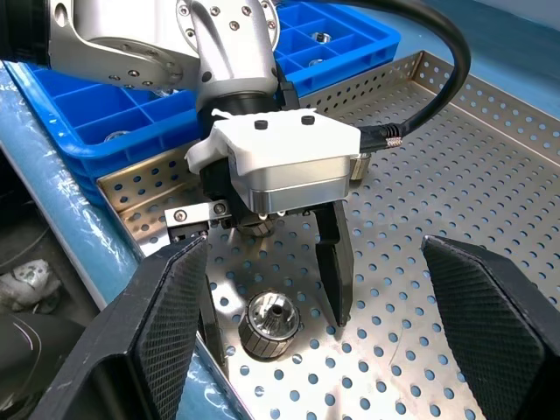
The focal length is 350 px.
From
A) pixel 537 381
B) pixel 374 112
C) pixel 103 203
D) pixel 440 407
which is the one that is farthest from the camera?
pixel 374 112

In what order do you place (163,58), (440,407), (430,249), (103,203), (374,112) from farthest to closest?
1. (374,112)
2. (103,203)
3. (440,407)
4. (163,58)
5. (430,249)

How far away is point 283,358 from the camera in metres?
0.215

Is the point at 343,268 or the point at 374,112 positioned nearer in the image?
the point at 343,268

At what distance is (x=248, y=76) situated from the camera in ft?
0.579

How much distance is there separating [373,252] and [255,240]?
92 mm

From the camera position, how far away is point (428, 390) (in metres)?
0.210

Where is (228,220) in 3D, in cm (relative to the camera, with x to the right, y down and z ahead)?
(-2.4, 0.5, 18.4)

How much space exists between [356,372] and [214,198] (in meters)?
0.139

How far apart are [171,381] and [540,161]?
0.421m

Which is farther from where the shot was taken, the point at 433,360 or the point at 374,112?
the point at 374,112

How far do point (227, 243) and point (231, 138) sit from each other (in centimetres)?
14.9

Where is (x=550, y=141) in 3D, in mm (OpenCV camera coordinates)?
(285, -72, 353)

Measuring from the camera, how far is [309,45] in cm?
42.1

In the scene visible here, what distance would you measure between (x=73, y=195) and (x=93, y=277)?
0.080 m

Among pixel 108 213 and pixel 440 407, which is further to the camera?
pixel 108 213

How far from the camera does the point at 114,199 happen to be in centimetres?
26.1

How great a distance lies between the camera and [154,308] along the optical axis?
6.6 centimetres

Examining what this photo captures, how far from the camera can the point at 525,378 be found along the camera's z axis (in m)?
0.062

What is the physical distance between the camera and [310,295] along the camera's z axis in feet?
0.799

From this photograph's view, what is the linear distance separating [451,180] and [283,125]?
256 mm

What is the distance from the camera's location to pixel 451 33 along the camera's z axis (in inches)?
5.50

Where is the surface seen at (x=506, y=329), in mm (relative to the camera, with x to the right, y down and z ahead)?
(45, 23, 66)
